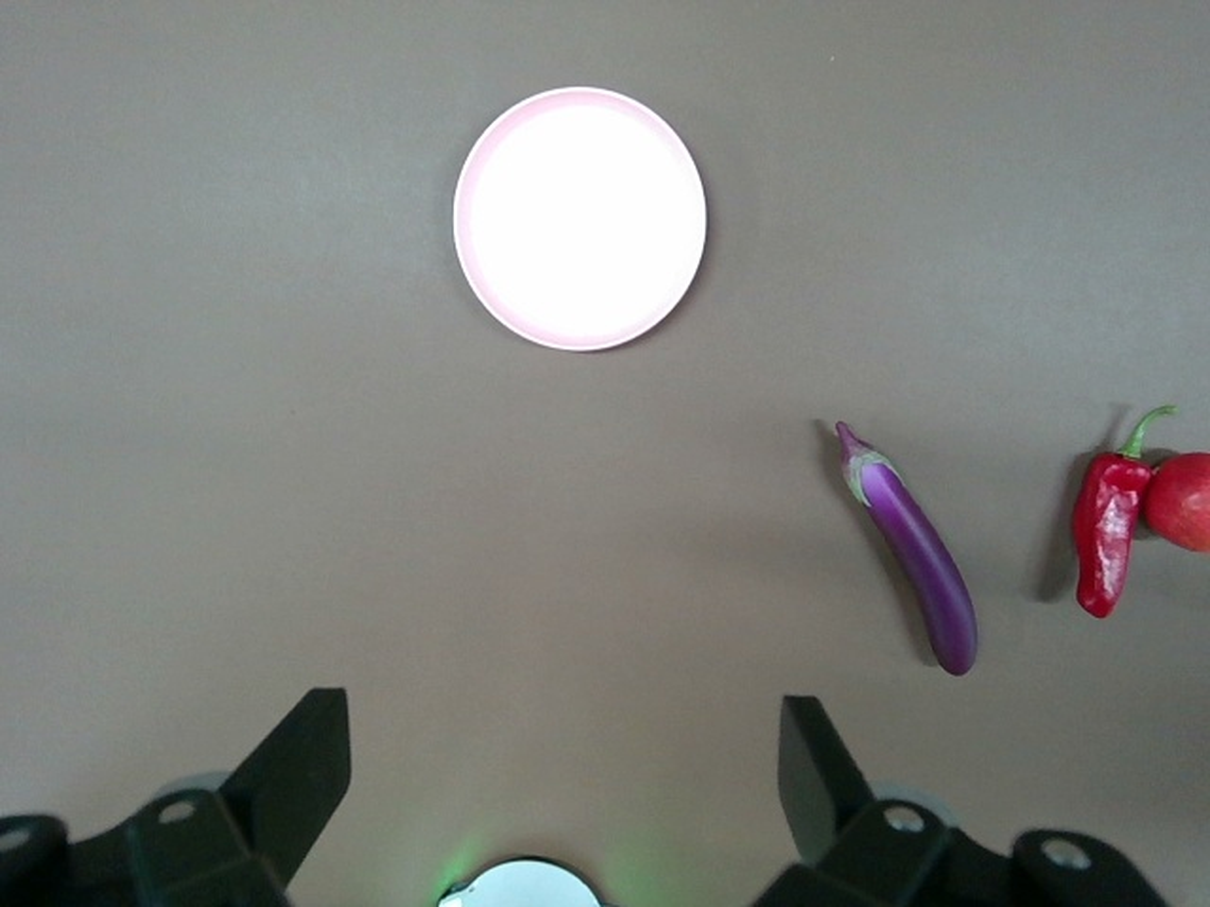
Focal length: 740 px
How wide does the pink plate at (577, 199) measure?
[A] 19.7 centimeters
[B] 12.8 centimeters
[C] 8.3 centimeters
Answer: A
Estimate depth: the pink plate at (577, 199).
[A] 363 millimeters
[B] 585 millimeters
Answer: B
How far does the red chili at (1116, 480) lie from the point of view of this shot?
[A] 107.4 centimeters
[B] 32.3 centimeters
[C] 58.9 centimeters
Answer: C
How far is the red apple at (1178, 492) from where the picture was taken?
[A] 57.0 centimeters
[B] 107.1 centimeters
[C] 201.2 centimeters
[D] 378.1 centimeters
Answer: A
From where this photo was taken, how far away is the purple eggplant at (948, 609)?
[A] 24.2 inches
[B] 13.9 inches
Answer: A
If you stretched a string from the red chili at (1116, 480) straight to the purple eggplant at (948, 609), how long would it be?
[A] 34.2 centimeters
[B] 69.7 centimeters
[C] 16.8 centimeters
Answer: C
